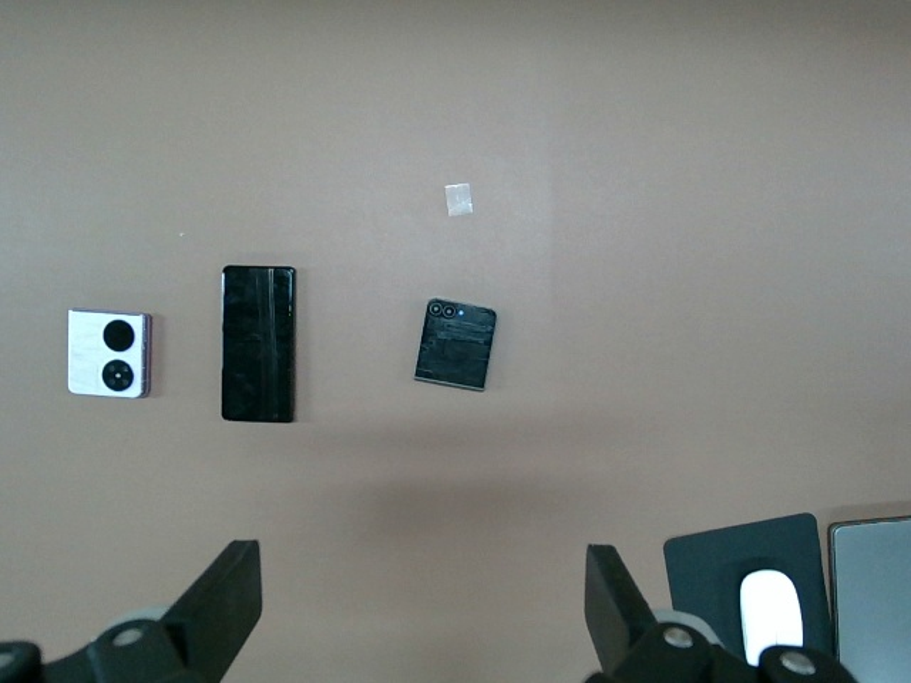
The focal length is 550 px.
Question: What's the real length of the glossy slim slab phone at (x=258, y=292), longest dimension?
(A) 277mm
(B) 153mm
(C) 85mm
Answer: B

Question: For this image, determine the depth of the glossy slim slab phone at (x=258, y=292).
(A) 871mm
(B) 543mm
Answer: B

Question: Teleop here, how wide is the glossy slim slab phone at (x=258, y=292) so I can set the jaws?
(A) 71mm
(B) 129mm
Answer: A

